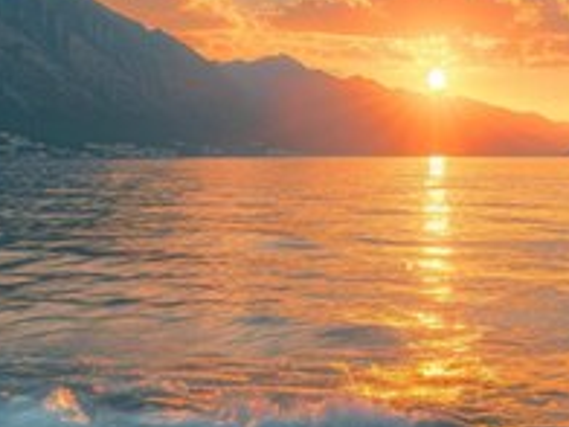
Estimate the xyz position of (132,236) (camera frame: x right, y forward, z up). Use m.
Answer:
(-7.80, 51.24, -1.25)

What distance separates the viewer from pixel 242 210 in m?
75.1

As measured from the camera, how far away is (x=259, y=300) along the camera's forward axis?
92.7 ft

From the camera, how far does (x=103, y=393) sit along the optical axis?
1756 centimetres

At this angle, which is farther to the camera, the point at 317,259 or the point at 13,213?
the point at 13,213

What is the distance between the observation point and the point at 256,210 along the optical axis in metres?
74.8

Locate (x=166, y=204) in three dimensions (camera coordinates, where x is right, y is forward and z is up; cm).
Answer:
(-977, 8312, 79)

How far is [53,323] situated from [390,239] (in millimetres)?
27317

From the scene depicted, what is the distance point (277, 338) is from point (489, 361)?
5.66m

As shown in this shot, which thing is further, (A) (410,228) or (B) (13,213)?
(B) (13,213)

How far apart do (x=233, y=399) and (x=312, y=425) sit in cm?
235

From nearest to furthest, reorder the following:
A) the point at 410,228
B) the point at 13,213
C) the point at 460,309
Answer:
the point at 460,309, the point at 410,228, the point at 13,213

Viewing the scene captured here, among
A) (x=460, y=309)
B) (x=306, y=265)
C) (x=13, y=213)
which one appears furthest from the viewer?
(x=13, y=213)

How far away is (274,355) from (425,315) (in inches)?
249

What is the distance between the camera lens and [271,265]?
122 ft

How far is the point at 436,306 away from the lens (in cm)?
2667

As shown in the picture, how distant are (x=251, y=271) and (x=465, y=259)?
381 inches

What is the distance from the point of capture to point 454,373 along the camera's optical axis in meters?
18.2

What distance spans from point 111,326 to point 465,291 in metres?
11.5

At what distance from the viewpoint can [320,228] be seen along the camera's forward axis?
191 feet

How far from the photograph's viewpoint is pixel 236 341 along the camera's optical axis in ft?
72.8

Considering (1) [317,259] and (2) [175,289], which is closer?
(2) [175,289]

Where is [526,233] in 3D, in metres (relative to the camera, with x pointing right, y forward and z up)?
(14.51, 51.34, -1.29)
